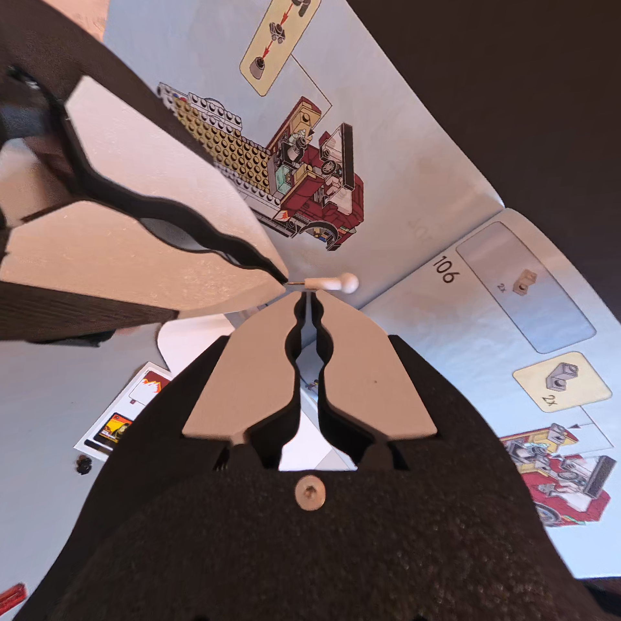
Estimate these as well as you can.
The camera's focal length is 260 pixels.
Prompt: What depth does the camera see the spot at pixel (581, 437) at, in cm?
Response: Around 10.9cm.

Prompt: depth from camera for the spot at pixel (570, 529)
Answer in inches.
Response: Roughly 5.0in from the viewpoint.

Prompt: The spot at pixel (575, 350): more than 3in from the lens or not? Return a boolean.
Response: True

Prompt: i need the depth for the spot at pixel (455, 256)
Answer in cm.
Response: The depth is 11.0cm.

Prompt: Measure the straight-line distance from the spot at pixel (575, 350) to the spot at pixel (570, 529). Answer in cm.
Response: Approximately 10.0cm.

